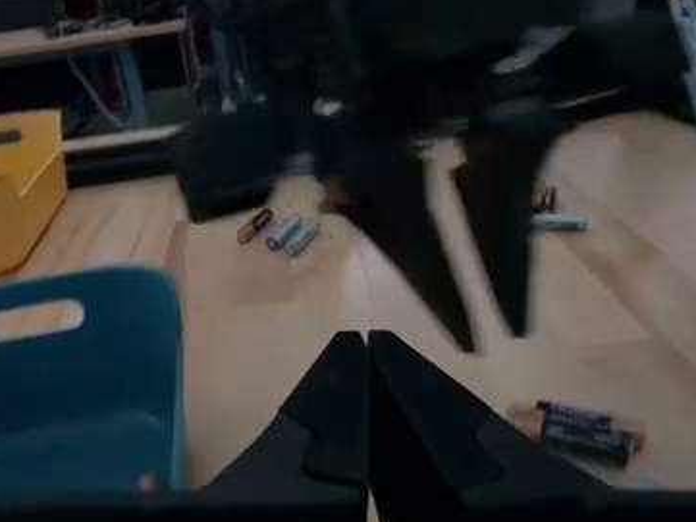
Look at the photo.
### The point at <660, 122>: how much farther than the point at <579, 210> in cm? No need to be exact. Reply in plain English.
Taking the point at <579, 210> as the reference, the point at <660, 122> is farther away by 15cm.

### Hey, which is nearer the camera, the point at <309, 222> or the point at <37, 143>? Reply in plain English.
From the camera's viewpoint, the closer of the point at <309, 222> and the point at <37, 143> is the point at <309, 222>.

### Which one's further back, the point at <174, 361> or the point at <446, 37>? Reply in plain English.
Measured from the camera, the farther of the point at <174, 361> and the point at <446, 37> is the point at <174, 361>.

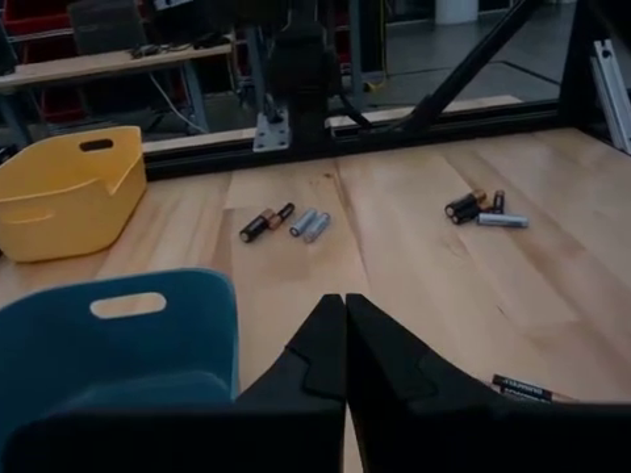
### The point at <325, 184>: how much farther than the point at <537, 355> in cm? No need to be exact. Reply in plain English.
Taking the point at <537, 355> as the reference, the point at <325, 184> is farther away by 25cm.

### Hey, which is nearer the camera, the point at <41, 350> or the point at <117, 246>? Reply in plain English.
From the camera's viewpoint, the closer of the point at <41, 350> and the point at <117, 246> is the point at <41, 350>.

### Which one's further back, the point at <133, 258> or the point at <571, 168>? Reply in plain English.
Measured from the camera, the farther of the point at <133, 258> and the point at <571, 168> is the point at <571, 168>.

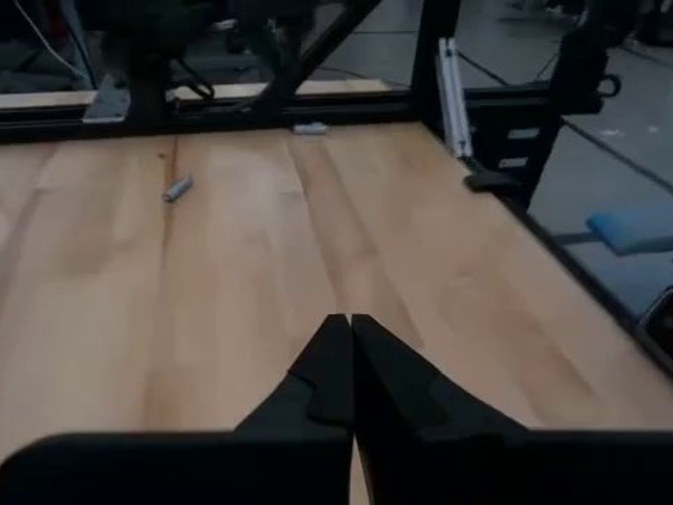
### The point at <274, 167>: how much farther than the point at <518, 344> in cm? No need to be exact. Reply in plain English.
Taking the point at <518, 344> as the reference, the point at <274, 167> is farther away by 18cm.

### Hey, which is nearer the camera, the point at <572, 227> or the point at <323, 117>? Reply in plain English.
From the camera's viewpoint, the closer of the point at <572, 227> and the point at <323, 117> is the point at <323, 117>.

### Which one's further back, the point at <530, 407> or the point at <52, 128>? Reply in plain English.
Measured from the camera, the farther of the point at <530, 407> and the point at <52, 128> is the point at <52, 128>.

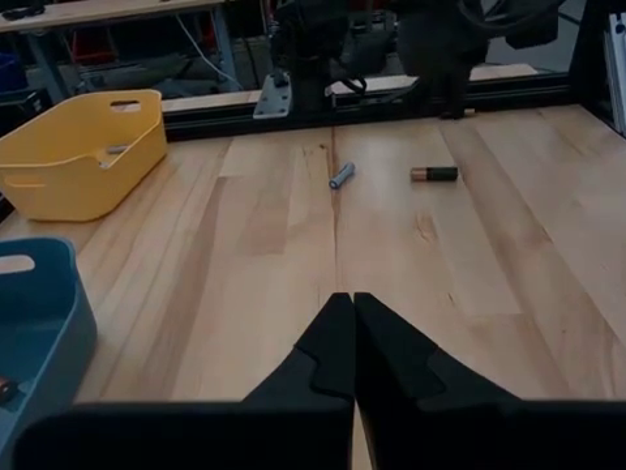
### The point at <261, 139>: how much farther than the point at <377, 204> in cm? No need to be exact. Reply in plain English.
Taking the point at <377, 204> as the reference, the point at <261, 139> is farther away by 15cm.

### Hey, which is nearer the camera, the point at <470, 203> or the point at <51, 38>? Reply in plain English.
From the camera's viewpoint, the closer of the point at <470, 203> and the point at <51, 38> is the point at <470, 203>.

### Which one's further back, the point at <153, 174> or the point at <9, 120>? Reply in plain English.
Measured from the camera, the farther of the point at <153, 174> and the point at <9, 120> is the point at <9, 120>.

